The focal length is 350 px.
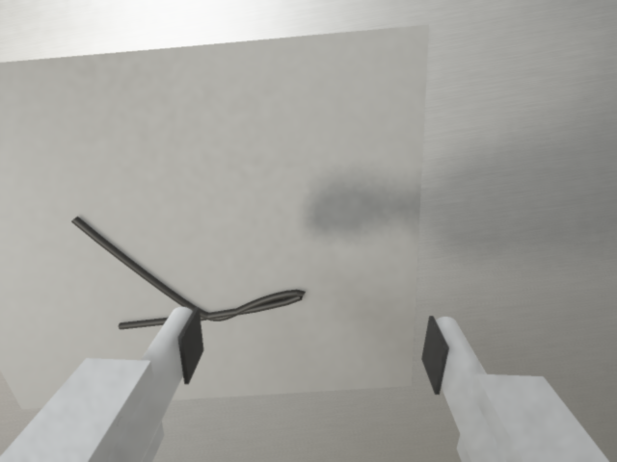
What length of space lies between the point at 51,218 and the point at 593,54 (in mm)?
368

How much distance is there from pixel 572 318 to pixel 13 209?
430mm

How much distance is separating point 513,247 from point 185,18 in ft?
0.874

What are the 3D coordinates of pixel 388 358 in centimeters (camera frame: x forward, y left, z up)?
(30.1, -6.9, -10.9)

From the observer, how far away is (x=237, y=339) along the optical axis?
11.52 inches

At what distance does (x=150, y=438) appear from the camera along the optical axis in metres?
0.107

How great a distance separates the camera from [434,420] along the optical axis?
1.087 feet

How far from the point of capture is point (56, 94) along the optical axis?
0.717 feet

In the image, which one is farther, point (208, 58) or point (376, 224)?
point (376, 224)

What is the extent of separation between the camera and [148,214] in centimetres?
24.9

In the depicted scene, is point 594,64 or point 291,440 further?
point 291,440

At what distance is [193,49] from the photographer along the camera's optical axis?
0.209 metres

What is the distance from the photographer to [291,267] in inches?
10.48

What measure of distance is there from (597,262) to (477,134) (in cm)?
14.3

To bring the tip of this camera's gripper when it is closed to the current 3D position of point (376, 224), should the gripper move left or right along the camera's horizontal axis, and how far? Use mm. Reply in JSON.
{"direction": "right", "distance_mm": 47}

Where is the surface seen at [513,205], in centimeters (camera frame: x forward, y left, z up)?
(24.8, -14.4, 1.8)

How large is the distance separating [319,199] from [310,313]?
0.095 metres

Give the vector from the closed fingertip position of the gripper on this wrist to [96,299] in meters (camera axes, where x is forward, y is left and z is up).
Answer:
(0.131, 0.168, -0.012)

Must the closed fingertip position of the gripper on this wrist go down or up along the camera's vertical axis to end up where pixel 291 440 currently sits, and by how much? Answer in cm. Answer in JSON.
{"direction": "down", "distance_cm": 16.0}

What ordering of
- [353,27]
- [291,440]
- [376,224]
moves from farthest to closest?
[291,440] → [376,224] → [353,27]

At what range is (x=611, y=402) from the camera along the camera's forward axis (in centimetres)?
32.3

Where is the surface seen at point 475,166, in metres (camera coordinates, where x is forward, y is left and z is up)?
(0.238, -0.112, 0.043)

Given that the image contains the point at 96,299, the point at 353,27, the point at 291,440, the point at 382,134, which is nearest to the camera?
the point at 353,27

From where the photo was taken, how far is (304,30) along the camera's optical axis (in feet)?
0.675

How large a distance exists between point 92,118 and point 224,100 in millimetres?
85

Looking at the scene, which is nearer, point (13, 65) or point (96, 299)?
point (13, 65)

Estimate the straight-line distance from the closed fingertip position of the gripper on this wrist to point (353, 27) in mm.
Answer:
173
